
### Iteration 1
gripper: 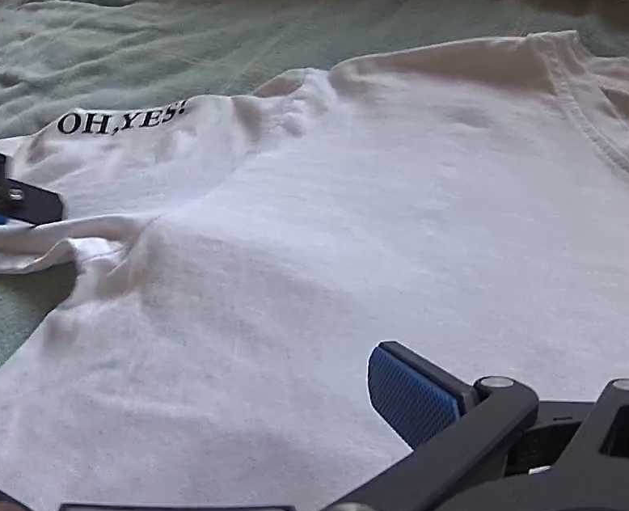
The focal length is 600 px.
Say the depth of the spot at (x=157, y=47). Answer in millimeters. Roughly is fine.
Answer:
417
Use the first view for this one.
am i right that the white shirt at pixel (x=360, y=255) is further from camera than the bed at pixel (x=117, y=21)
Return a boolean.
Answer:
false
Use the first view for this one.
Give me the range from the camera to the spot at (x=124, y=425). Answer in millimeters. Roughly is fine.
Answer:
192

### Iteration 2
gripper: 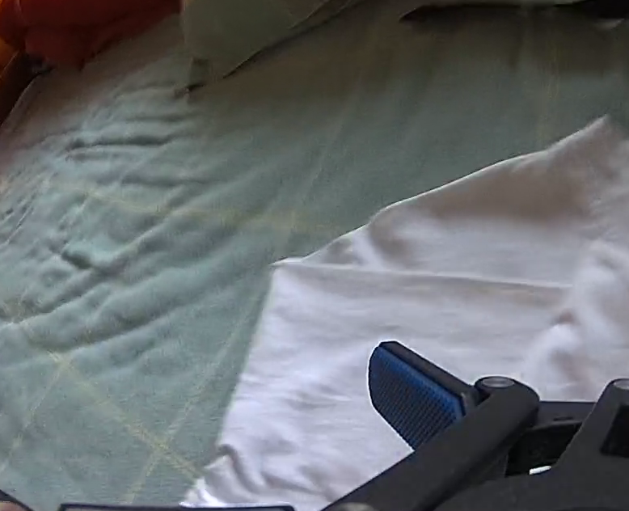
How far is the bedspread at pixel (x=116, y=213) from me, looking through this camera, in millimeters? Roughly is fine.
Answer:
534
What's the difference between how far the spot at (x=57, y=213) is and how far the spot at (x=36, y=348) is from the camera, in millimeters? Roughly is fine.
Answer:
143
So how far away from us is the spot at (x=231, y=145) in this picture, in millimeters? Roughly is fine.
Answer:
467
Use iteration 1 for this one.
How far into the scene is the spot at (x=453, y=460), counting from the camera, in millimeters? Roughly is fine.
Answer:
74
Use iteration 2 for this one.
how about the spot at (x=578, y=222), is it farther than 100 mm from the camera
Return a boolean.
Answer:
true
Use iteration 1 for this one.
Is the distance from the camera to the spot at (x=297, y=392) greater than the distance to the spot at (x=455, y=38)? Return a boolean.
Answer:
false
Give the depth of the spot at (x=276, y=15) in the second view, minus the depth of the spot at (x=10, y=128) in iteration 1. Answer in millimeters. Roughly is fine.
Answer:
83
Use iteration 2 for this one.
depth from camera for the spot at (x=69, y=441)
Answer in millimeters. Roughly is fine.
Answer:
385
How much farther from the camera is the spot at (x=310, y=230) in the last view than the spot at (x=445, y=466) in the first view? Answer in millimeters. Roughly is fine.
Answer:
281
